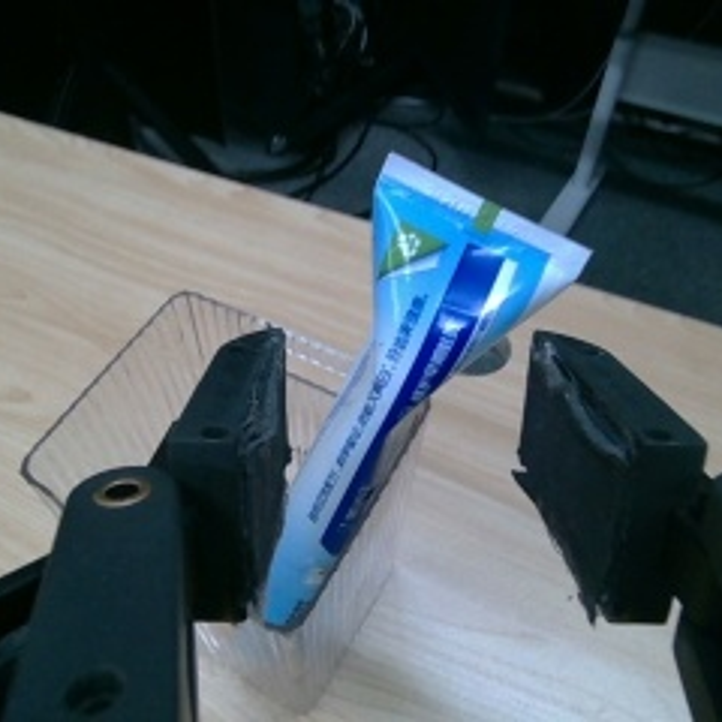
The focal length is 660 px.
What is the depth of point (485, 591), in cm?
29.1
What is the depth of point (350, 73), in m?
1.762
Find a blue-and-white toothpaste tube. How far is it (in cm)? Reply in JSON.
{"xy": [473, 266], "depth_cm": 17.2}
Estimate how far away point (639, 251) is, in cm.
145.3
